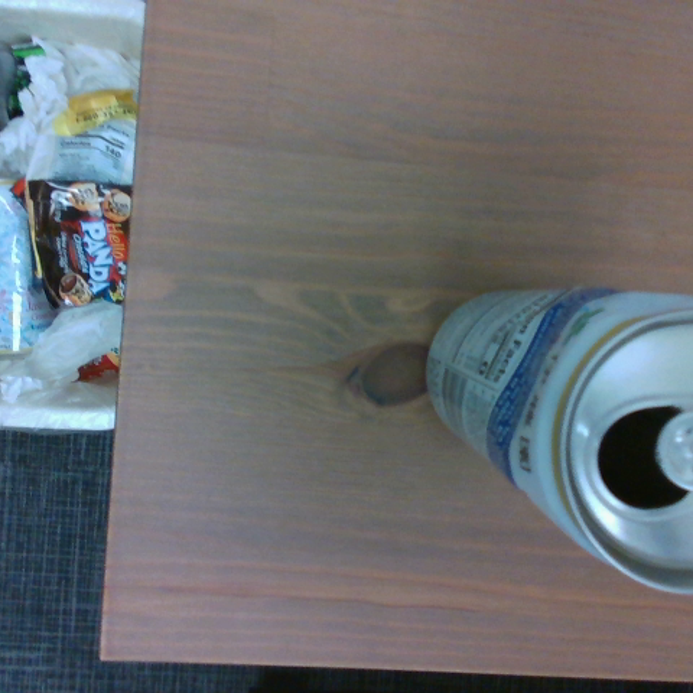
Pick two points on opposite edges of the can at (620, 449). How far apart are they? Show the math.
Actual span ~ 5.8 cm
Opposite edges: (620, 293), (620, 569)
Apparent span = 569 - 293 = 276 px
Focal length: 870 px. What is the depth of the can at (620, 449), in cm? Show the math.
Depth = focal length * actual span / apparent span = 870 * 5.8 / 276 = 18.3 cm
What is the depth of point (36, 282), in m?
0.703
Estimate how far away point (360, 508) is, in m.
0.304
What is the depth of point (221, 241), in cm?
29.4
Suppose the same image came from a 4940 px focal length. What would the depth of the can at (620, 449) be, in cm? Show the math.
Depth = focal length * actual span / apparent span = 4940 * 5.8 / 276 = 103.8 cm
